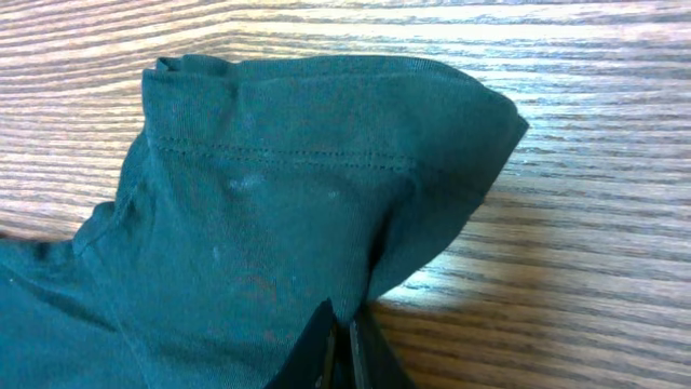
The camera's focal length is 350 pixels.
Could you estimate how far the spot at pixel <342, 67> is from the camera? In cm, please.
10.5 centimetres.
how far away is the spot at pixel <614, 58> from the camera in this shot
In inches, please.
3.4 inches.
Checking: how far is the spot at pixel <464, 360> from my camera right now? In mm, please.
92 millimetres.
